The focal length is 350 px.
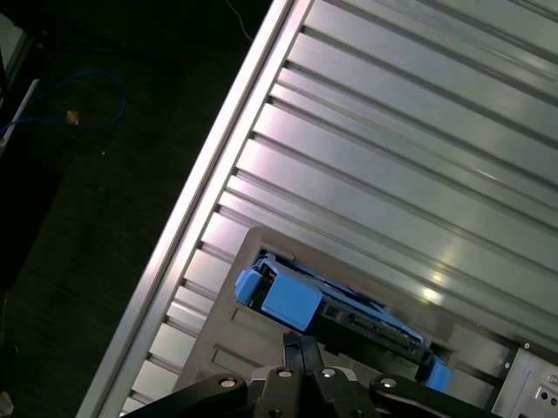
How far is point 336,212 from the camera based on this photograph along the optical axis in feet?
1.11

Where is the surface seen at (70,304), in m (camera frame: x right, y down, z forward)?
(-0.700, 0.305, 1.143)

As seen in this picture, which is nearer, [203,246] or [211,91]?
[203,246]

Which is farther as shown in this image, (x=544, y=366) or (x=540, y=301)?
(x=540, y=301)

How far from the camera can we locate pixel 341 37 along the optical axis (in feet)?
1.12

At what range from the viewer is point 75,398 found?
44.89 inches

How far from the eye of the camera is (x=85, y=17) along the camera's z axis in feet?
3.91

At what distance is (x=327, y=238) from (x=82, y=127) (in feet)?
3.77

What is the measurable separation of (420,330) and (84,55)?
1353mm

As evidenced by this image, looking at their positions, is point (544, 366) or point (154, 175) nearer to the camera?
point (544, 366)

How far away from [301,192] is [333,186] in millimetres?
32

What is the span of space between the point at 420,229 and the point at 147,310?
0.917ft

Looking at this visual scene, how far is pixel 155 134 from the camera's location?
3.836 feet

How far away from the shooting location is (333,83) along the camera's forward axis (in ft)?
1.12

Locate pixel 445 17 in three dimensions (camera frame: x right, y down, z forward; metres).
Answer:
(0.166, -0.196, 0.341)

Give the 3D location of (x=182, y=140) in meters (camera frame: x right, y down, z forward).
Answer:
(-0.327, -0.247, 1.168)

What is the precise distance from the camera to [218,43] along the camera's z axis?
1.19 metres

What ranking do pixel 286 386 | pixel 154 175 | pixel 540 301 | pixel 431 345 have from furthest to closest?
pixel 154 175 > pixel 540 301 > pixel 431 345 > pixel 286 386

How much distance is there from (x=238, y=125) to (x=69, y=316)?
1.13m

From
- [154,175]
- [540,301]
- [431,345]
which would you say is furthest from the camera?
[154,175]

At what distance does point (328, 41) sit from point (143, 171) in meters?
0.96

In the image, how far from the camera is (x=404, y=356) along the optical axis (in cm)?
17.9

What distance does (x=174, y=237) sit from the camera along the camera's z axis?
33.6 centimetres
